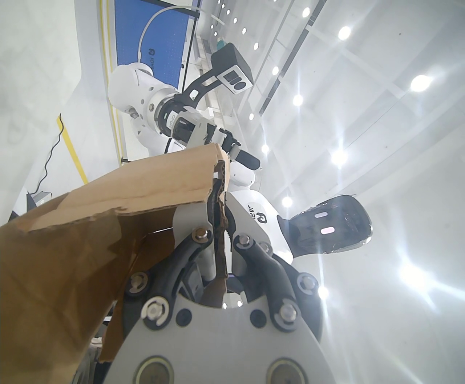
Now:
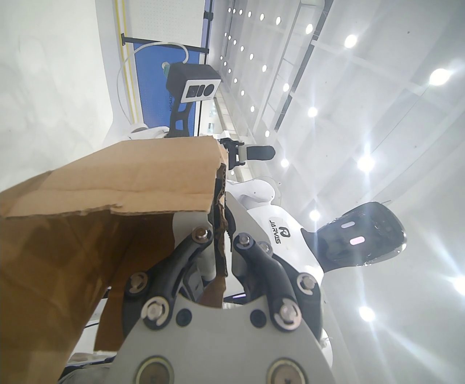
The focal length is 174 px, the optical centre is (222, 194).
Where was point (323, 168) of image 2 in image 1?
[300, 157]
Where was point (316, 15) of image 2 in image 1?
[314, 0]
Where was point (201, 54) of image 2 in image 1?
[190, 18]
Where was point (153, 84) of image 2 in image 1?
[132, 44]
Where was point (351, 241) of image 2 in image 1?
[322, 231]
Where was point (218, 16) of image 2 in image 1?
out of view
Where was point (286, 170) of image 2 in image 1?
[266, 155]
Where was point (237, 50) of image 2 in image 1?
[230, 20]
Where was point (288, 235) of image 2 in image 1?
[265, 221]
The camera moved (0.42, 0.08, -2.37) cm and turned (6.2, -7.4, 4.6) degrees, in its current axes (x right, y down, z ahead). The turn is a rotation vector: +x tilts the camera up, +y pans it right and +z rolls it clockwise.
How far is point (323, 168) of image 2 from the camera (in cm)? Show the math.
Match in image 1: (300, 157)
Lens distortion: small
Without the rotation = (300, 157) rotated by (-6.2, 7.4, -4.6) degrees = (324, 167)
Parallax in x = 324 - 323 = 1 px, too small to triangulate
Estimated depth ≈ 436.1 cm
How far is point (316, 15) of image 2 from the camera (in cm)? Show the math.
Match in image 1: (314, 0)
Lens distortion: too large to triangulate
Estimated depth ≈ 386.8 cm
